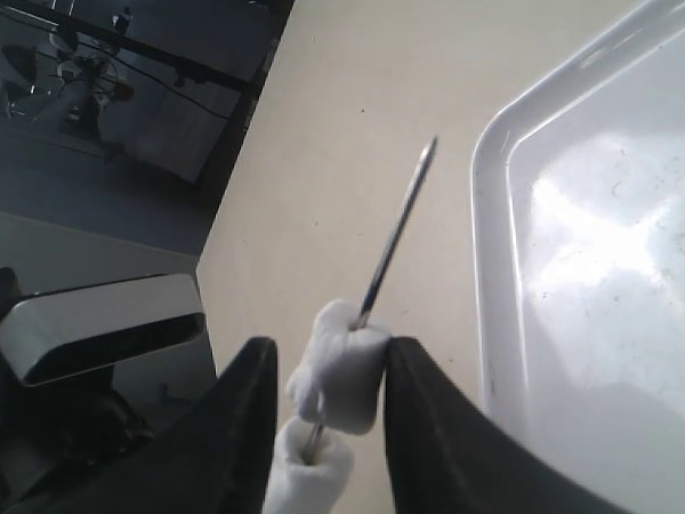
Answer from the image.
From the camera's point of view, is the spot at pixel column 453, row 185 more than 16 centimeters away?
Yes
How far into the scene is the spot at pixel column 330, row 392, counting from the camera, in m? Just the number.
0.123
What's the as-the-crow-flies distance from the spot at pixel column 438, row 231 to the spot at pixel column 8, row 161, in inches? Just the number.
69.1
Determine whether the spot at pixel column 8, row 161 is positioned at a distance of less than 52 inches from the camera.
No
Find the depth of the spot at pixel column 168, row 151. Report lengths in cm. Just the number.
174.8
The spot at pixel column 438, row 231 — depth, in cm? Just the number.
31.3
